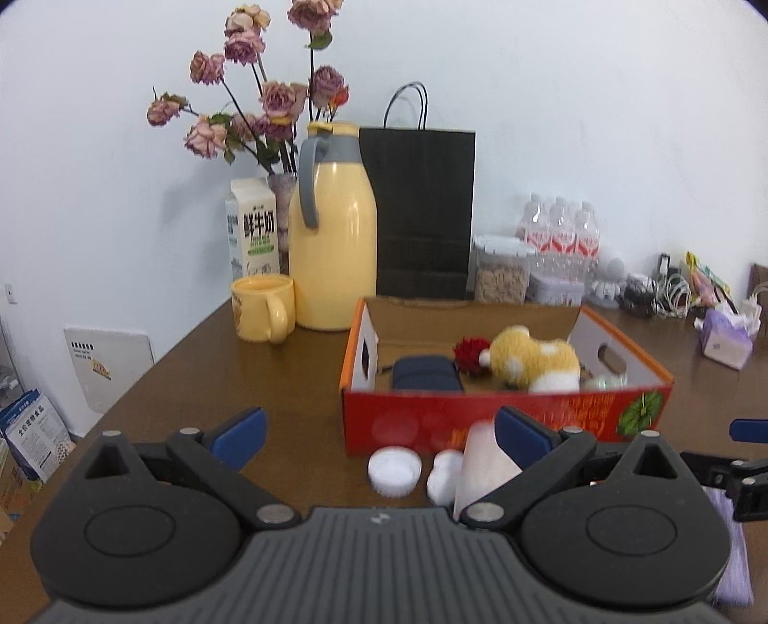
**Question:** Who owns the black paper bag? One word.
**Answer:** Unknown

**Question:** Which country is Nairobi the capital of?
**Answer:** Kenya

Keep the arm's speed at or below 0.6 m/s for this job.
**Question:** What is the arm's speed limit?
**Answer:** 0.6 m/s

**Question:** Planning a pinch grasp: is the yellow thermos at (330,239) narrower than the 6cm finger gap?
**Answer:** no

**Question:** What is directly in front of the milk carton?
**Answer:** It is a yellow mug.

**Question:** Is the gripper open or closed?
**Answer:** It is open.

